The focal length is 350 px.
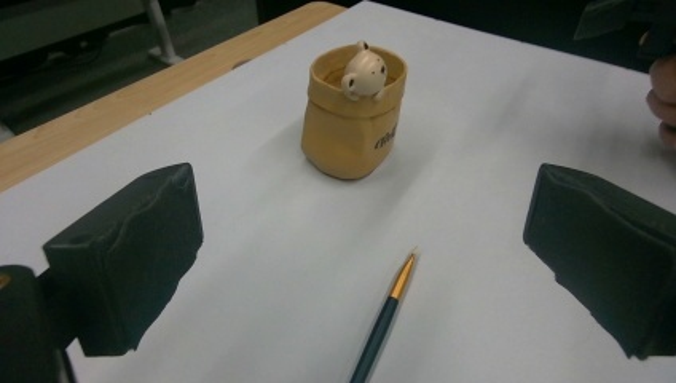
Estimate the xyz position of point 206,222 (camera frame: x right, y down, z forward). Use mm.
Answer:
(-97, 23, 254)

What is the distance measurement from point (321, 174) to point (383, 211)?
62mm

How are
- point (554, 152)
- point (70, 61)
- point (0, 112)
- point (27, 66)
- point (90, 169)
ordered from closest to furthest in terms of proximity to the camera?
1. point (90, 169)
2. point (554, 152)
3. point (0, 112)
4. point (27, 66)
5. point (70, 61)

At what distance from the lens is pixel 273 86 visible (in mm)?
380

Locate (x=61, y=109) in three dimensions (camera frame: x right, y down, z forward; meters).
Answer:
(-1.155, -0.344, 1.431)

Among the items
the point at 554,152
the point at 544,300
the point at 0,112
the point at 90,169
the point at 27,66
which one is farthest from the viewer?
the point at 27,66

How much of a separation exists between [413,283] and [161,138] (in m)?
0.255

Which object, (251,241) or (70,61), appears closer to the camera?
(251,241)

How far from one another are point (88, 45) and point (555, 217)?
2209 mm

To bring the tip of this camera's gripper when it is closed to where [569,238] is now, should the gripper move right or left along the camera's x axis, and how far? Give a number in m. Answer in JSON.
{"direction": "right", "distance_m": 0.039}

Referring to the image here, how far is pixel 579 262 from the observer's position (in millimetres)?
71

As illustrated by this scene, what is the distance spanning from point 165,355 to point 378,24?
483mm

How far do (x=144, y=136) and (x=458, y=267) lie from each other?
11.50 inches

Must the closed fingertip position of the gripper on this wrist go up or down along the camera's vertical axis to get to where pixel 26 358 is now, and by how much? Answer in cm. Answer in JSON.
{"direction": "down", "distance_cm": 1.9}

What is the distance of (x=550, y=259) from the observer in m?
0.078

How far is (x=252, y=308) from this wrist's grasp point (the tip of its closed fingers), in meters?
0.136

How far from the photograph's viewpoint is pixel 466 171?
0.298 m

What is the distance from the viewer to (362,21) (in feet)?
1.665

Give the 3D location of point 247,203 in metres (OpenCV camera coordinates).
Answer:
(-0.070, 0.009, 0.268)

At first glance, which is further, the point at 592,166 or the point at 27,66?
the point at 27,66

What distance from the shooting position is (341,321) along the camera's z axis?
207 mm

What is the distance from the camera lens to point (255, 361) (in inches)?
7.49

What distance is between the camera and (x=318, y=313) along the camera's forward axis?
21.0 centimetres

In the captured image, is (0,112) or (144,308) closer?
(144,308)

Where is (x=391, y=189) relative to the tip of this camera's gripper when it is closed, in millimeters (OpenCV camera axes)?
(33, -4, 170)

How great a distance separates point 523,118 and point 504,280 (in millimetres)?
200

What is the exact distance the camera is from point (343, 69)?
28.7cm
